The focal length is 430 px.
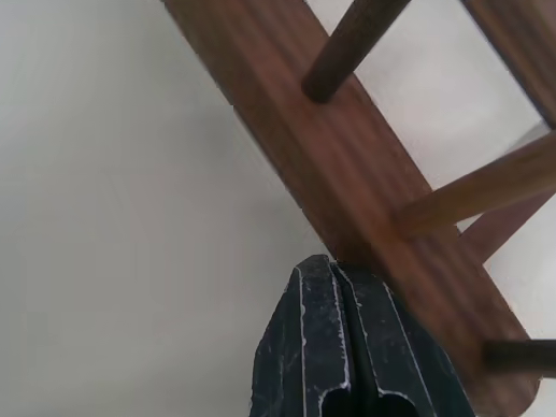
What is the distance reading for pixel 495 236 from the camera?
124 mm

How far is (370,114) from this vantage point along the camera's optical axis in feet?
0.348

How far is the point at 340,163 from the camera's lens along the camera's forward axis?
0.100 m

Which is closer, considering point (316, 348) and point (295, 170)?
point (316, 348)

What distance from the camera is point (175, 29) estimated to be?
11.6 centimetres

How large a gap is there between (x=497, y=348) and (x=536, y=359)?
1.0 centimetres

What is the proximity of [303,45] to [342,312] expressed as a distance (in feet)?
0.224

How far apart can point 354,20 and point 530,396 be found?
97mm

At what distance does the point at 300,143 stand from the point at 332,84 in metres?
0.015

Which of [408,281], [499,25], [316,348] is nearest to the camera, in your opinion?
[316,348]

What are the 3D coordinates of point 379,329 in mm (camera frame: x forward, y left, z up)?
(66, -16, -19)

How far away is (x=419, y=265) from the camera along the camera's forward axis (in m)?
0.097

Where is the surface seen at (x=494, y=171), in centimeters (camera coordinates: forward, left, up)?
(7.2, -3.8, 0.6)

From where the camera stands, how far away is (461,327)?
0.096 metres

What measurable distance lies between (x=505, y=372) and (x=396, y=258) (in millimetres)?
36

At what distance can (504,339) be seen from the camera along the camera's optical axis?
0.324 ft

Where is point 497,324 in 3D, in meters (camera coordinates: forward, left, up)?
(0.099, -0.053, -0.028)

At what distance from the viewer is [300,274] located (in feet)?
0.273

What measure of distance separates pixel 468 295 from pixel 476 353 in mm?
14

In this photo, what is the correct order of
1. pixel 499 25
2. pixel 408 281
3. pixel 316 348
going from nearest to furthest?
pixel 316 348 → pixel 408 281 → pixel 499 25

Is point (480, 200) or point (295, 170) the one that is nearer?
point (480, 200)

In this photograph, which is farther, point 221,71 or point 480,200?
point 221,71

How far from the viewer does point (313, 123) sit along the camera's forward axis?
0.102 meters
